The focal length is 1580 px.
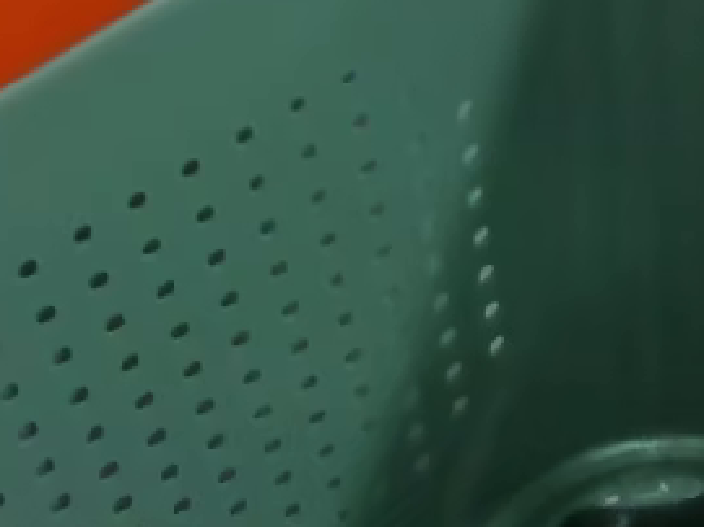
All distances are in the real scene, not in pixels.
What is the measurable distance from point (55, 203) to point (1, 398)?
1.38 inches

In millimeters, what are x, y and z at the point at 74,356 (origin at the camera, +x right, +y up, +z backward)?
(-43, -15, -245)

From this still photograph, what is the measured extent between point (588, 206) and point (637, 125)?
0.064 ft

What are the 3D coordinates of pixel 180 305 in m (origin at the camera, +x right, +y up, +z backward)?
(-0.027, -0.007, -0.254)

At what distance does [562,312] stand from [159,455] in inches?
3.43

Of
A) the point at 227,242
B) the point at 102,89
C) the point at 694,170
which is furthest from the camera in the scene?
the point at 694,170

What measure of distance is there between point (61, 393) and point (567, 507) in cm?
10.7

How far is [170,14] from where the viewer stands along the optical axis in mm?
219

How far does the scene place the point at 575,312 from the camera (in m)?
0.31

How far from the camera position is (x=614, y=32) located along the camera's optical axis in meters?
0.27

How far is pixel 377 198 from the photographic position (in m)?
0.27

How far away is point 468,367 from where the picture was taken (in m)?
0.31

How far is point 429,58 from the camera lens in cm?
25.7

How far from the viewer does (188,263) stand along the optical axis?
9.81 inches

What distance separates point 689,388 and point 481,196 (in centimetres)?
7.0

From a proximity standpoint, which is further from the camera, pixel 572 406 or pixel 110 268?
pixel 572 406

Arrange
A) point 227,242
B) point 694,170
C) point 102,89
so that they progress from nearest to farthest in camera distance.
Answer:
point 102,89, point 227,242, point 694,170

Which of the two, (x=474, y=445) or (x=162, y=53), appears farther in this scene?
(x=474, y=445)

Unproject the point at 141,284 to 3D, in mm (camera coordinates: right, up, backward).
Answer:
(-33, -3, -246)

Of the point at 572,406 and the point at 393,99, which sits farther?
the point at 572,406

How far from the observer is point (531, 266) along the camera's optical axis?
0.30 meters

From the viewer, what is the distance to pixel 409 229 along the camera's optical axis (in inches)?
10.93

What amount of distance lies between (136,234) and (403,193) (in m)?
0.05
